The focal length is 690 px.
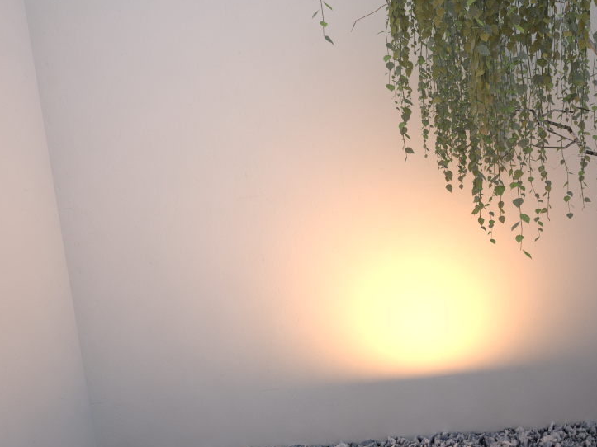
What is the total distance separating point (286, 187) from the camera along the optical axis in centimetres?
323

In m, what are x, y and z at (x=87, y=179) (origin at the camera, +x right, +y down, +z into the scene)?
(-0.86, -0.17, 3.44)

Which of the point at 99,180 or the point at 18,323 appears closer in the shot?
the point at 18,323

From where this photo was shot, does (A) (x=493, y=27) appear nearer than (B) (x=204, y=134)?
Yes

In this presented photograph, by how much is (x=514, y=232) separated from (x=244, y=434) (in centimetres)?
154

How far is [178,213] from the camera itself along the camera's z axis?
11.0ft

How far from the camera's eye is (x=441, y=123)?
2.69 m

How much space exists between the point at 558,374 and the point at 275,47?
1.90 metres

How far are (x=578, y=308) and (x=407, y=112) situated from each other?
1168mm

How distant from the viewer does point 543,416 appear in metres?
3.00

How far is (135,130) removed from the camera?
11.1 ft

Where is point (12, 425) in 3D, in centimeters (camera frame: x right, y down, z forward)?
(-103, 79, 304)

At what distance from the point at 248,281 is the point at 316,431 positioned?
2.49 feet

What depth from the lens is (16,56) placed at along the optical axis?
132 inches

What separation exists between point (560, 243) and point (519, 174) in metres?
1.33

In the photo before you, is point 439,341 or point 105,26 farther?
point 105,26

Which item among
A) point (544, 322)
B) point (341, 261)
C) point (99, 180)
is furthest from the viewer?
point (99, 180)

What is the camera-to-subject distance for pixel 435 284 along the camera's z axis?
10.1 ft

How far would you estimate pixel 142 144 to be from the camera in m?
3.37

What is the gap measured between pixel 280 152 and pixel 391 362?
105 cm

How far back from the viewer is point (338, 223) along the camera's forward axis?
10.4 ft

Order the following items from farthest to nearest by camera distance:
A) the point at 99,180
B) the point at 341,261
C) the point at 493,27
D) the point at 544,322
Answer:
the point at 99,180, the point at 341,261, the point at 544,322, the point at 493,27

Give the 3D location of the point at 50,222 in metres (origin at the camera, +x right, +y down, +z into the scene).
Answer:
(-1.00, 0.01, 3.43)
